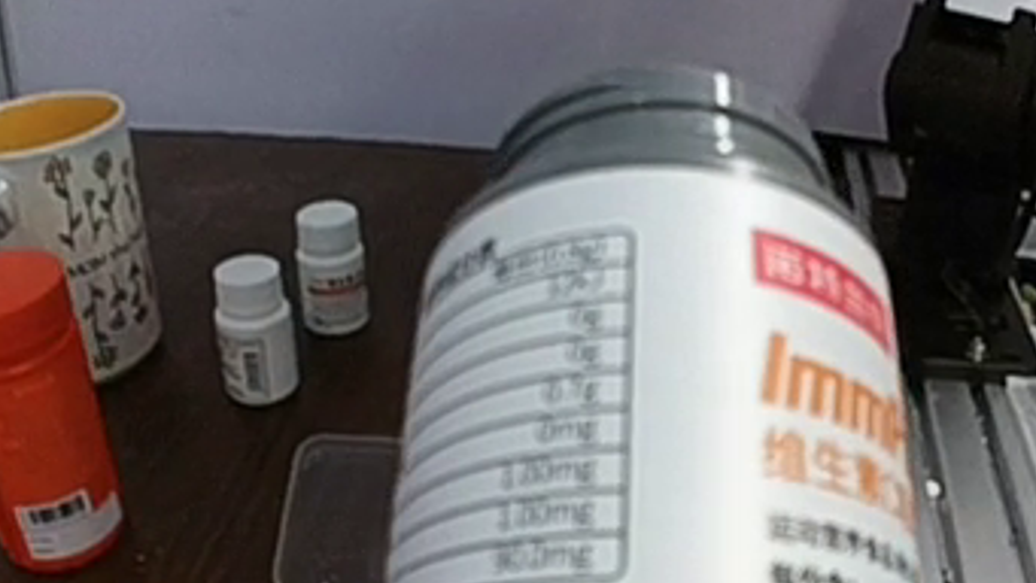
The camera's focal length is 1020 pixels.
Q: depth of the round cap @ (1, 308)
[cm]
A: 27.9 cm.
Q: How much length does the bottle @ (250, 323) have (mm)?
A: 65 mm.
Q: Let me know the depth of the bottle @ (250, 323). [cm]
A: 40.6 cm.
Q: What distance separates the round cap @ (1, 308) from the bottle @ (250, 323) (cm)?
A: 13.3 cm.
